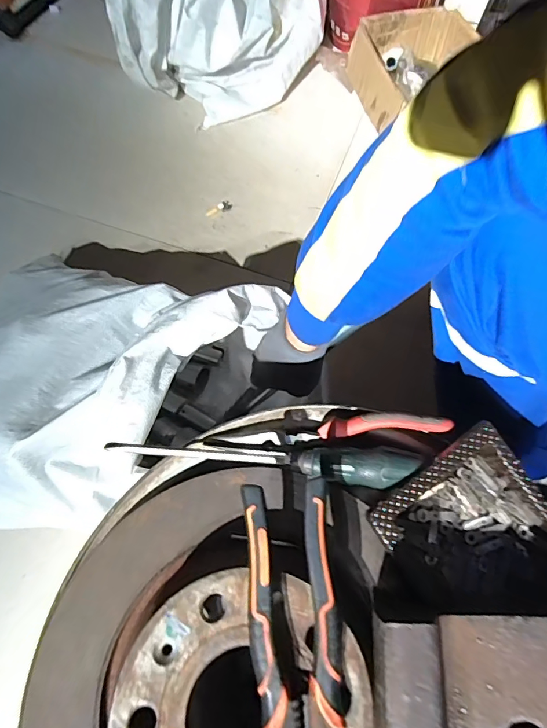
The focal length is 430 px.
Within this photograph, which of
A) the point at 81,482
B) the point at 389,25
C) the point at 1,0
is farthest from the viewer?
the point at 1,0

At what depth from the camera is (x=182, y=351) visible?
0.516 m

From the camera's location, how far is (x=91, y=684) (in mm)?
295

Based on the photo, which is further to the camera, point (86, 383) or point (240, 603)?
point (86, 383)

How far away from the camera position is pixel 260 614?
0.257m

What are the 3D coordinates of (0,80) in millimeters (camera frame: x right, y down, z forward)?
(-563, -602, 952)

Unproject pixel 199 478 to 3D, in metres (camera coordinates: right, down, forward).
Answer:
(-0.051, 0.084, 0.337)

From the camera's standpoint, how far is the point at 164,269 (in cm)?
80.3

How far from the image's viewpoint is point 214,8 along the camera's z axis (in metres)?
0.751

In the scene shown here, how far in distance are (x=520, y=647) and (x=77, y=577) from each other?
285mm

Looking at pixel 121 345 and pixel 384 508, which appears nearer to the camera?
pixel 384 508

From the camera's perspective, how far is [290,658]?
25.8cm

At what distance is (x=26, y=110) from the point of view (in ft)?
3.046

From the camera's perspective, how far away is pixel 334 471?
32.4 centimetres

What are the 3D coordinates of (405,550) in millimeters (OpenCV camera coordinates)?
(99, 135, 314)

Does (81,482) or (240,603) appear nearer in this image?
(240,603)

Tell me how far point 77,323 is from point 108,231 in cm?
34.9

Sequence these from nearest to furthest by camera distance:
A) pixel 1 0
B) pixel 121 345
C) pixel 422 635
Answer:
1. pixel 422 635
2. pixel 121 345
3. pixel 1 0

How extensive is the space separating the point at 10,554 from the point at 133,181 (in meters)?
0.668

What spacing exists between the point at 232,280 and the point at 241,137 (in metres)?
0.342

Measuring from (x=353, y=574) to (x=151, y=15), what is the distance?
882 mm

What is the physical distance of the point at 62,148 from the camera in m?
0.899

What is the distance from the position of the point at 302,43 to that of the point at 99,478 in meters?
0.890
